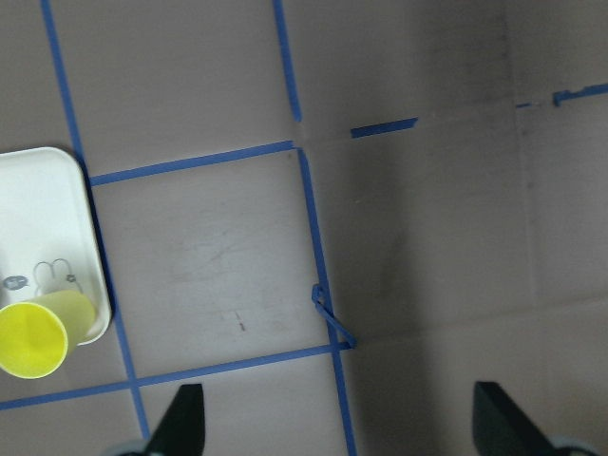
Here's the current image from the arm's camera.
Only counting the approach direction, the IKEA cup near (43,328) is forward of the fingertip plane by 29.8 cm.
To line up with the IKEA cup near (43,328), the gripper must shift left.
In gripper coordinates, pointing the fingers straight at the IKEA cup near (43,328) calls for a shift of 29.2 cm to the left and 7.9 cm down.
